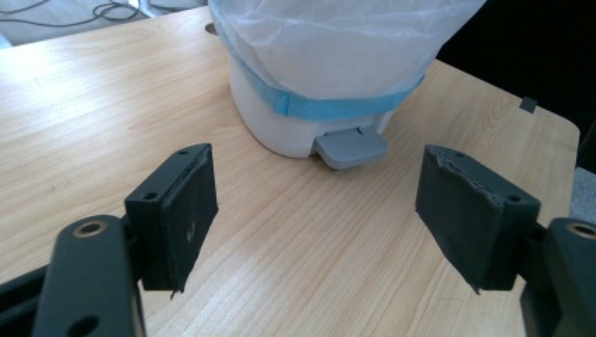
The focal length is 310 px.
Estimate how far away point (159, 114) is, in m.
0.326
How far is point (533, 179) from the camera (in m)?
0.353
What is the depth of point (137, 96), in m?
0.340
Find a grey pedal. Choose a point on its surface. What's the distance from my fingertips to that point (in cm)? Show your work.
Where the fingertips would meet: pixel (311, 155), depth: about 10.8 cm
Grey pedal: pixel (352, 148), depth: about 29.0 cm
Ahead = object depth - fingertip depth = 29.0 - 10.8 = 18.2 cm
Right of the fingertips: about 4.6 cm
Down from the fingertips: about -1.5 cm
Distance = sqrt(ahead^2 + right^2 + down^2) = sqrt(18.2^2 + 4.6^2 + (-1.5)^2) = 18.8 cm
